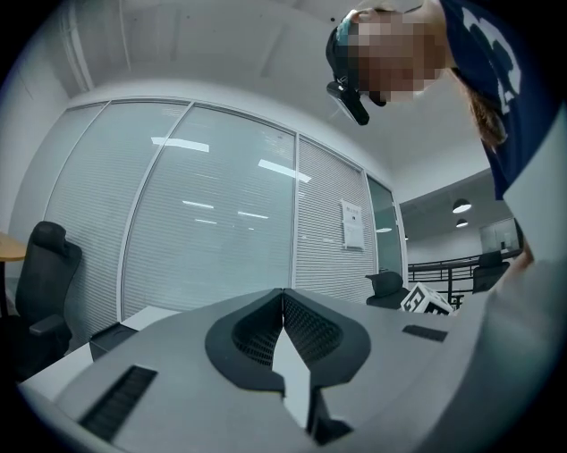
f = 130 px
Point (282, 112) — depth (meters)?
1.311

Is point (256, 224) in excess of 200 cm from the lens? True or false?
False

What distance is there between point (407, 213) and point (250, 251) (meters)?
3.015

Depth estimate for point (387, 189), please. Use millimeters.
2026

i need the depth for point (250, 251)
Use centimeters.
86.1

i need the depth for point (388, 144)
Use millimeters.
2272

